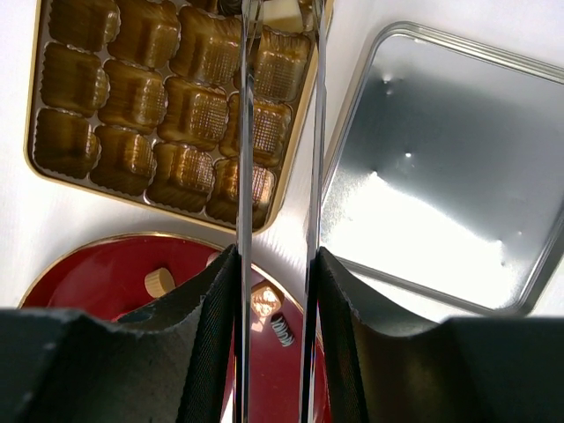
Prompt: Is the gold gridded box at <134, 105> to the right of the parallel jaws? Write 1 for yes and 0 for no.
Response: 0

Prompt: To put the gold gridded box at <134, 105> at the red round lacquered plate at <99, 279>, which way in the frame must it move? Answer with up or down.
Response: Down.

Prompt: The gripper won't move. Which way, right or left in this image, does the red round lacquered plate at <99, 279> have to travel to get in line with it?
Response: Right.

